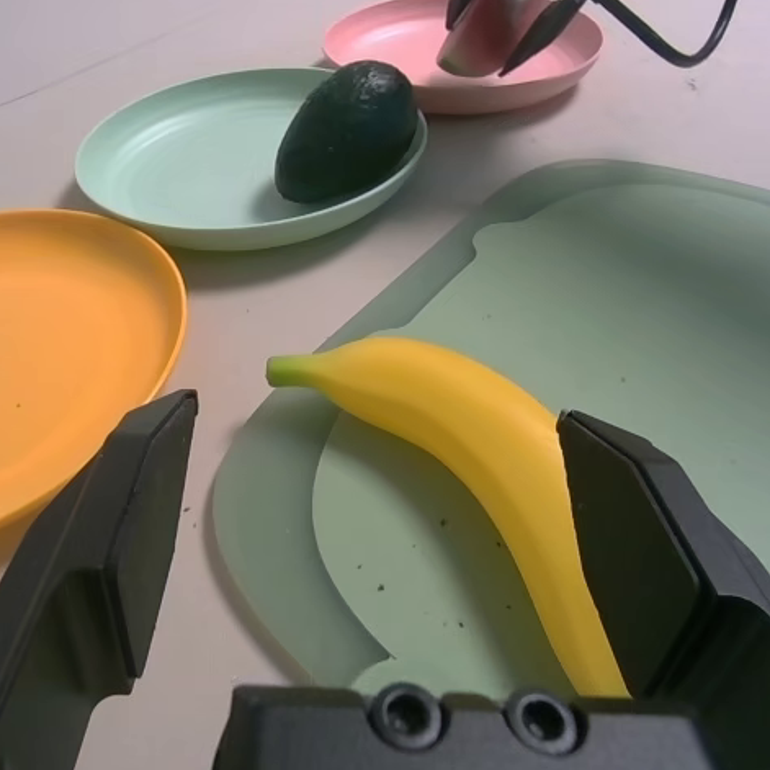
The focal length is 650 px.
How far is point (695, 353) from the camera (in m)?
0.239
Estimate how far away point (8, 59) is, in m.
0.534
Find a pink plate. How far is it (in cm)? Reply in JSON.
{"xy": [399, 35], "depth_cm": 48.6}
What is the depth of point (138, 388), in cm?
24.3
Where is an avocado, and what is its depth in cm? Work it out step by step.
Position in the image: (352, 129)
Endpoints: (305, 201), (394, 68)
Size in the image = √((394 - 305)² + (201 - 68)²) = 160 px
Physical size ≈ 8.2 cm
Distance from the camera = focal length × physical size / size in the image = 650 × 8.2 / 160 = 33.3 cm
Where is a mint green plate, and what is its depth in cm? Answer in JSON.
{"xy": [179, 165], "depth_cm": 36.4}
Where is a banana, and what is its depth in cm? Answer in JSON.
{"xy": [411, 388], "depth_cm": 20.1}
